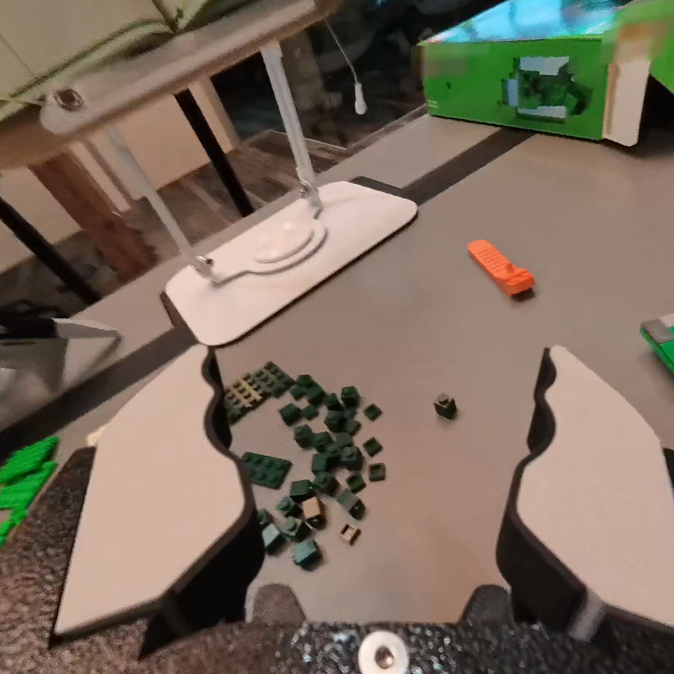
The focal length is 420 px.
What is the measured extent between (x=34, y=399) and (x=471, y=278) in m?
0.38

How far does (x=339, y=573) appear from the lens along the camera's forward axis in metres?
0.17

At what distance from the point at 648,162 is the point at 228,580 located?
397mm

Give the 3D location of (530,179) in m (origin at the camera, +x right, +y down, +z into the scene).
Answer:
(0.171, -0.135, 0.356)

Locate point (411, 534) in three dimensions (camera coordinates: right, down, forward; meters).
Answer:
(0.034, 0.088, 0.175)

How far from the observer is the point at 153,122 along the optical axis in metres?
3.38

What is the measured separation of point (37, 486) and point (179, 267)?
0.854 feet

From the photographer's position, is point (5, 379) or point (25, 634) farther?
point (5, 379)

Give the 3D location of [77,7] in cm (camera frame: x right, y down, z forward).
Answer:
(-13.5, -17.4, 25.4)

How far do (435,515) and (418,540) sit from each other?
0.01 metres

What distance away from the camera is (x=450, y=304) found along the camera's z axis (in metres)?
0.28

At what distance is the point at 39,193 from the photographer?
128.09 inches

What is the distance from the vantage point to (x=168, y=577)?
62mm

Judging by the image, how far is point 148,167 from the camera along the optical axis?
349.4 cm

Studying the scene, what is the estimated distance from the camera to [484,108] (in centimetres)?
46.0

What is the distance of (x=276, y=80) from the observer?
381 millimetres

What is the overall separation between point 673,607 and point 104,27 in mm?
340

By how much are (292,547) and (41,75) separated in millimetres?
279

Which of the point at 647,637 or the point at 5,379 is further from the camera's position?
the point at 5,379

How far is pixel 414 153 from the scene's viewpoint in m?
0.49
